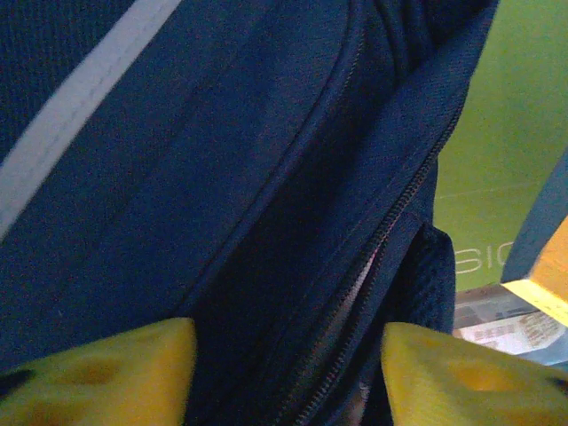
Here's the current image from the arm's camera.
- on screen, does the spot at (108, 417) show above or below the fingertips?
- below
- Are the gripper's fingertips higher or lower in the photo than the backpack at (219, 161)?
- lower
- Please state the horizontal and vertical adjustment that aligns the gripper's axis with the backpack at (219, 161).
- left by 2.0 cm, up by 4.1 cm
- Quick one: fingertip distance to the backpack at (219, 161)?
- 5.3 cm
